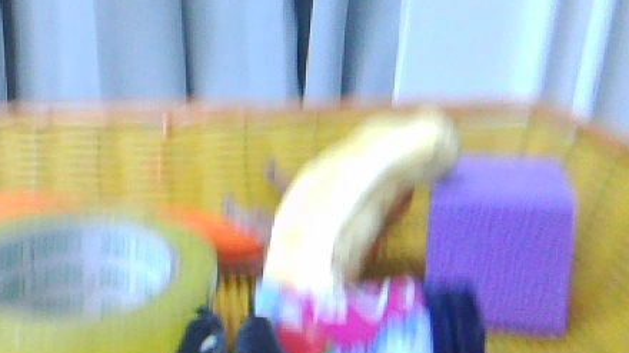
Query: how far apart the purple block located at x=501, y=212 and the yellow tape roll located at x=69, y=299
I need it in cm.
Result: 19.4 cm
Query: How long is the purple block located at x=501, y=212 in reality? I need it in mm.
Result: 86 mm
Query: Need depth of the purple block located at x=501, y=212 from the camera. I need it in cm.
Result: 30.7 cm
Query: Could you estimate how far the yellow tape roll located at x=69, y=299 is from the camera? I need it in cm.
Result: 31.5 cm
